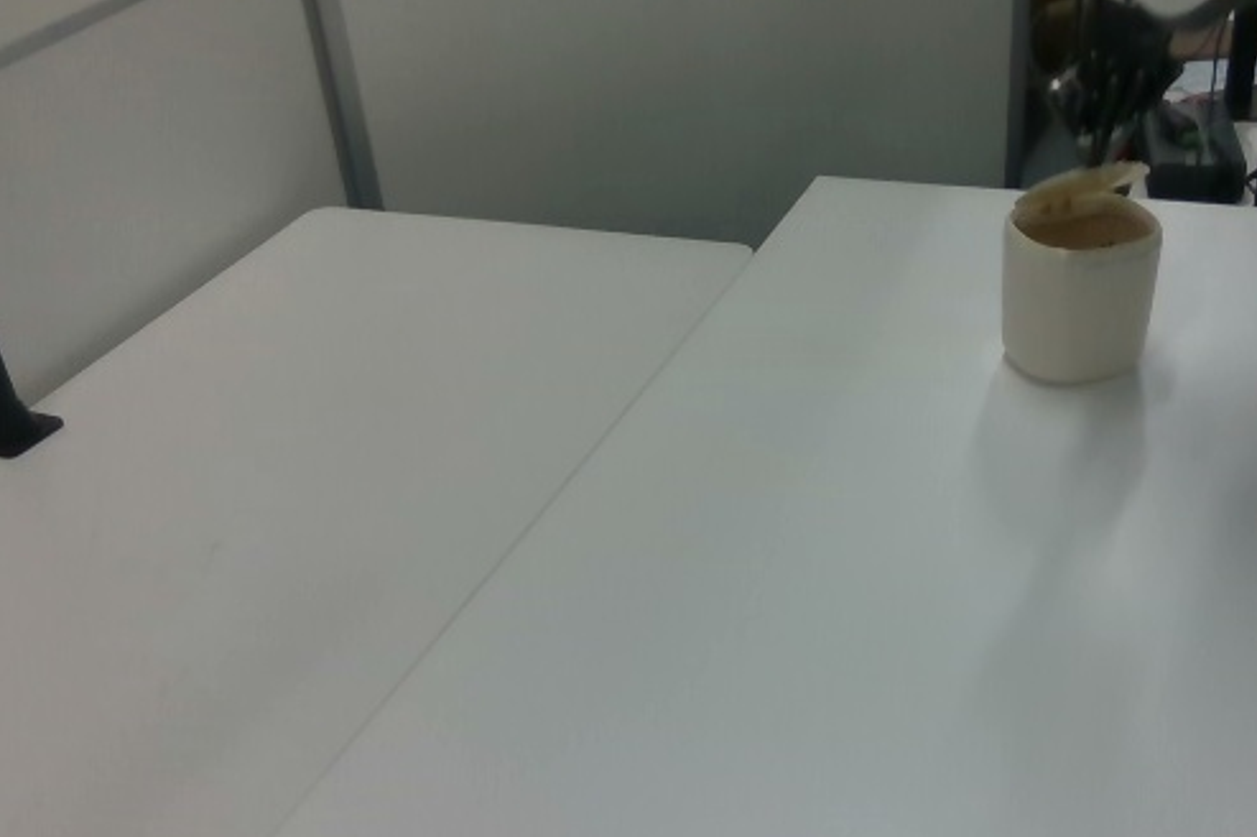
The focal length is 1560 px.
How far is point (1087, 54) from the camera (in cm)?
125.9
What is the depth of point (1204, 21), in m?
1.065
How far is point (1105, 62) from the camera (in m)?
1.269
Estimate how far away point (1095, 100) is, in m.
1.311
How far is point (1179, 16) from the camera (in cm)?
106.7
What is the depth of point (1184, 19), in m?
1.068
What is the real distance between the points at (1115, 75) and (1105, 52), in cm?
3.3
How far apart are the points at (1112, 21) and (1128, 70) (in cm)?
7.2
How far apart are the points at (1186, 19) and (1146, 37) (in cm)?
16.8
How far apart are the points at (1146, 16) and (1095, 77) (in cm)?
7.6
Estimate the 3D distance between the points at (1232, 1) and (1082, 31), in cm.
22.9
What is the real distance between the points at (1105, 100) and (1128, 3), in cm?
9.4
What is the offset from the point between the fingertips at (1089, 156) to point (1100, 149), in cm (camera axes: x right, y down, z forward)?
0.5, -0.2, -1.7
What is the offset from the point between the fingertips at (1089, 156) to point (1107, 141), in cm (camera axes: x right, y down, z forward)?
1.0, -0.6, -2.5
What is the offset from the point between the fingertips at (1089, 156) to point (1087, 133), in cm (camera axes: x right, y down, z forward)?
-1.1, -0.9, -3.7
